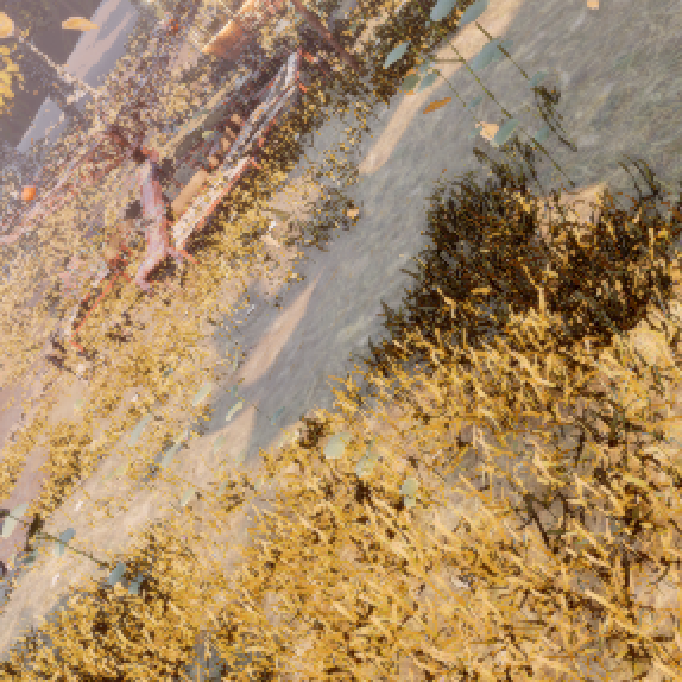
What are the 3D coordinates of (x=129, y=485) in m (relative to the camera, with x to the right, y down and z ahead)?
(-3.59, 2.55, 13.42)

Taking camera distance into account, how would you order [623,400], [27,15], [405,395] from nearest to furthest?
[623,400], [405,395], [27,15]

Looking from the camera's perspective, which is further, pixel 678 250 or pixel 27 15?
pixel 27 15

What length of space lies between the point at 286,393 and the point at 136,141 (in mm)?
17053

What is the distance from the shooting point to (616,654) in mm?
4377

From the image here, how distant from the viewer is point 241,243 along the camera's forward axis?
1852 cm

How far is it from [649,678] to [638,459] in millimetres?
1364

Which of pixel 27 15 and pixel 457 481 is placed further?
pixel 27 15

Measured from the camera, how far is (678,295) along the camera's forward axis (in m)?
5.93

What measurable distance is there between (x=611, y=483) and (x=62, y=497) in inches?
504

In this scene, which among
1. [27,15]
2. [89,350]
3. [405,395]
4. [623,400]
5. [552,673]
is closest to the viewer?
[552,673]

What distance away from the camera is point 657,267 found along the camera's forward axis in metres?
6.32

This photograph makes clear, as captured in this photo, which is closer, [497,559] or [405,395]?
[497,559]

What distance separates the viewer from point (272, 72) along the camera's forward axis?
29143 mm

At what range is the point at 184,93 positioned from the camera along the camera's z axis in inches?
1771

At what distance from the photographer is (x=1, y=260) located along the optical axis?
2839 inches

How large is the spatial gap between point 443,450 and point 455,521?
2.31 feet

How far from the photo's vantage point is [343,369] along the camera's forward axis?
31.9 feet

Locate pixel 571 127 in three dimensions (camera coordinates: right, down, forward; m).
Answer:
(2.74, -2.48, 8.84)

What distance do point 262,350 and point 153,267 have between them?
10.1m

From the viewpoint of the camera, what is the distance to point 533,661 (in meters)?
5.00

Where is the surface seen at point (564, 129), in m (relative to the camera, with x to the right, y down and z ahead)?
(2.51, -2.33, 8.38)

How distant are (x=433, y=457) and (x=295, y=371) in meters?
4.52
